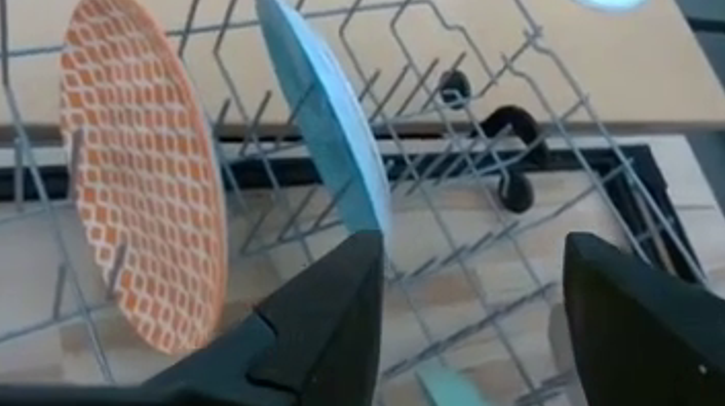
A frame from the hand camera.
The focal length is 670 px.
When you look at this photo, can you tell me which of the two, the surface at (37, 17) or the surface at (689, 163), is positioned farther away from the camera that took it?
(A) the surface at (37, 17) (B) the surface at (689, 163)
(B)
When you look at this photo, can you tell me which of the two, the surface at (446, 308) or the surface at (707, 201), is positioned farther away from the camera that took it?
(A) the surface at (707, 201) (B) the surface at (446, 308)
(A)
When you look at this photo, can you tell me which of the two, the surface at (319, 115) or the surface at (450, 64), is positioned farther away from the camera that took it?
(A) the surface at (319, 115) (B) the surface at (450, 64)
(B)
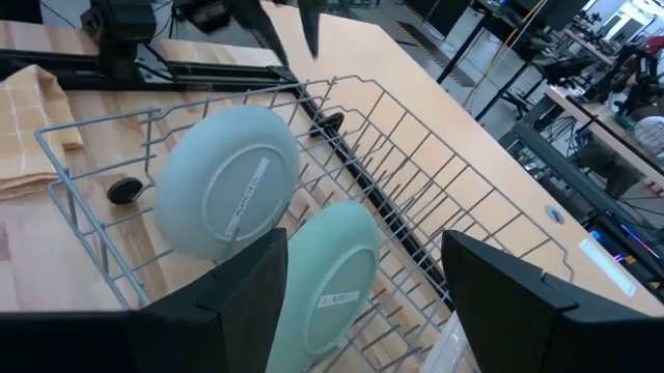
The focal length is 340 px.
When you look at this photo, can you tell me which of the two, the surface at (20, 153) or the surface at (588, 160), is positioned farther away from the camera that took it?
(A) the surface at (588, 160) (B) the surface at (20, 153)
(A)
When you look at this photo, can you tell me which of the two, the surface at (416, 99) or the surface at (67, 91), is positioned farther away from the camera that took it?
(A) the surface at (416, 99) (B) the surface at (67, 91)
(A)
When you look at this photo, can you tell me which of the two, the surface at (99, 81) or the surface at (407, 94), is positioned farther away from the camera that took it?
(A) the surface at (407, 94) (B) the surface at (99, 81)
(A)
